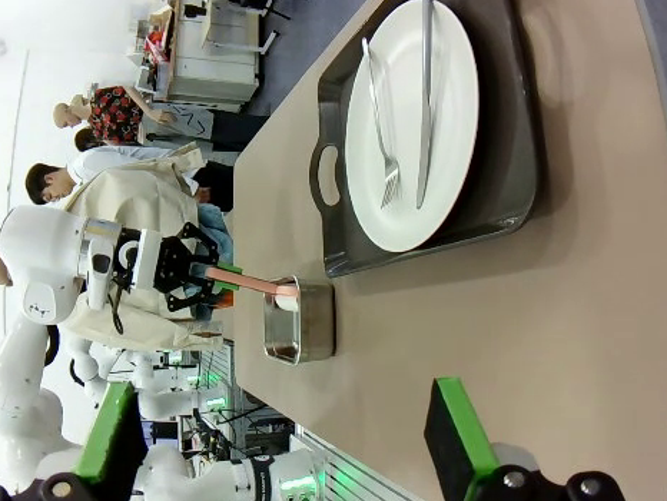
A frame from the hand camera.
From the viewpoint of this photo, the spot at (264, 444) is 222.0 cm away.
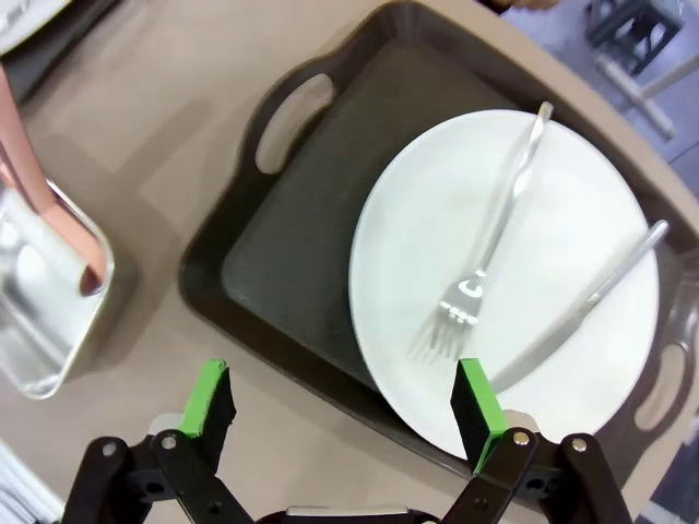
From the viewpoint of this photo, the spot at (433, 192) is 26.0 cm away.
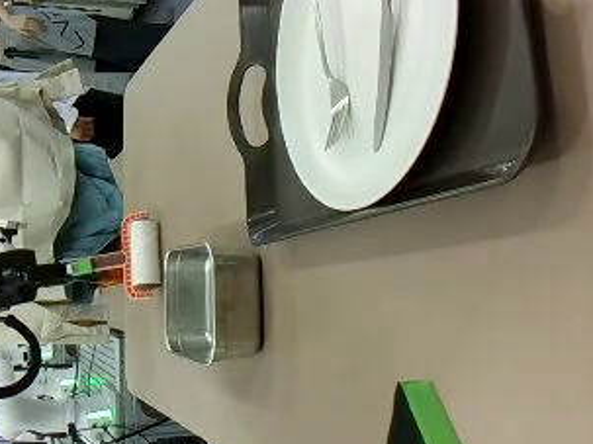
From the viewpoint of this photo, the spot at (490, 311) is 41.6 cm away.
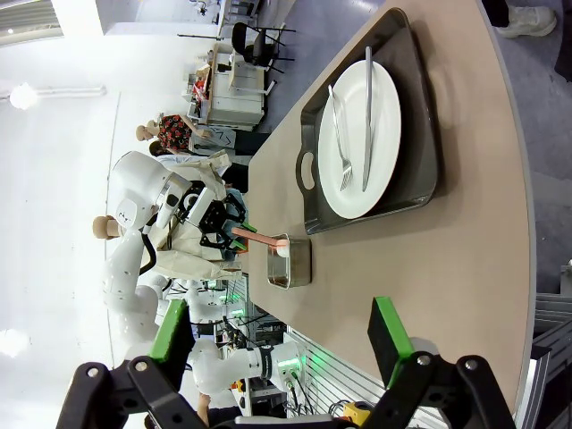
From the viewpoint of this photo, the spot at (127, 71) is 363.2 cm away.
